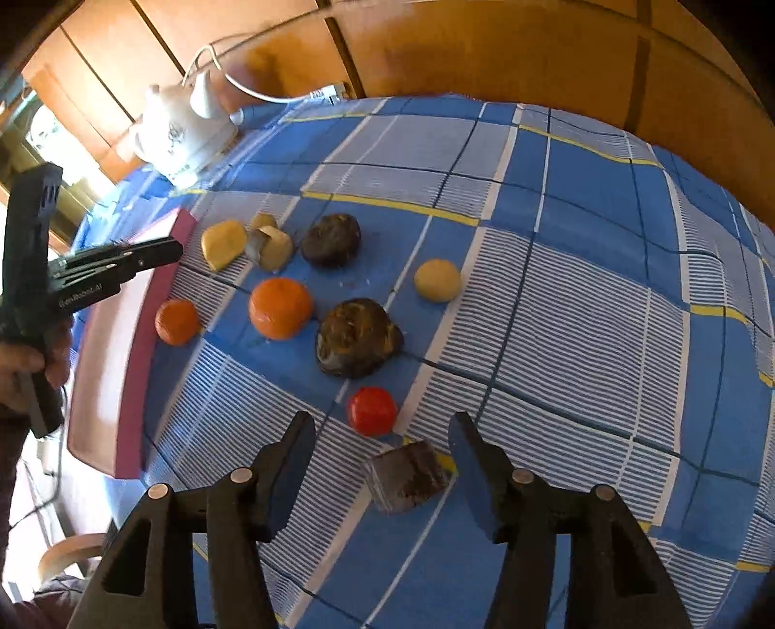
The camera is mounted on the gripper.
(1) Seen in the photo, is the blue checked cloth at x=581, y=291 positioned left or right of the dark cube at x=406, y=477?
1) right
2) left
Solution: 1
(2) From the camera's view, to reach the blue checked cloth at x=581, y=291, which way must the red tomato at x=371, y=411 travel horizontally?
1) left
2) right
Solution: 2
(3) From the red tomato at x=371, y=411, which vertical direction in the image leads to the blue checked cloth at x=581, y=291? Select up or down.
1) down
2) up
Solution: 2
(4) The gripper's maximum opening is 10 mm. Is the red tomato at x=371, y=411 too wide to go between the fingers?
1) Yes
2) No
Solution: 1
